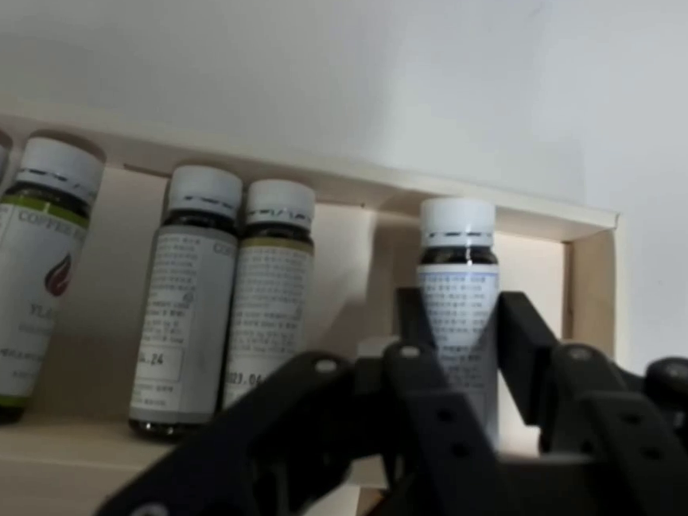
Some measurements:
(1) How far is the surface at <617, 160> located from the surface at <588, 13> (cm)? Just the number.
Solution: 6.4
(2) Is the camera more than 40 cm away from the surface at <617, 160>? Reply YES or NO.
Solution: NO.
(3) The tray at pixel <596, 295>: more than 50 cm from the lens or not? Reply YES or NO.
Solution: NO.
(4) How far is the bottle at pixel <457, 283> located from the tray at pixel <596, 295> (cm)? Just the number.
Solution: 6.9
(5) Of the two, the bottle at pixel <457, 283> and the surface at <319, 207>, which is closest to the camera?
Solution: bottle at pixel <457, 283>
(6) I'd like the distance from the camera to the surface at <588, 13>. [cm] Just the number.
Solution: 24.2
(7) the depth at the surface at <268, 394> (cm)? Just the number.
Solution: 11.0
